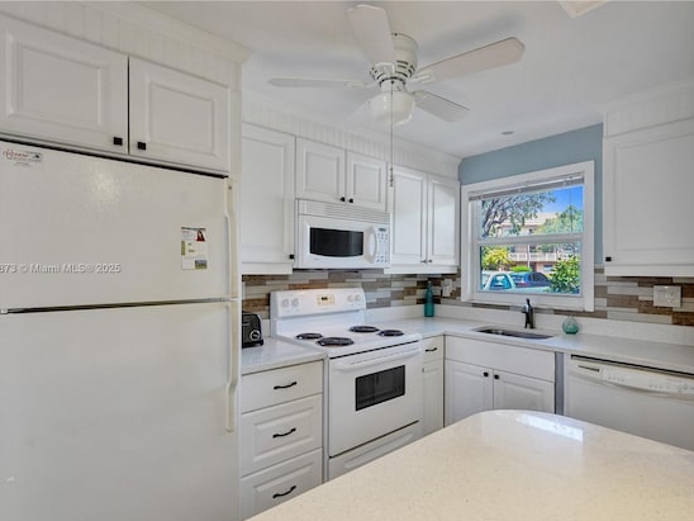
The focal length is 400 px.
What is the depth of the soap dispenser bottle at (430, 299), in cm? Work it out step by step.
Edge pixels: (429, 280), (429, 317)
Physical span ~ 35.9 cm
Span in the image = 317 - 280 = 37 px
Distance from the camera = focal length * physical span / span in the image = 400 * 35.9 / 37 = 388.1 cm
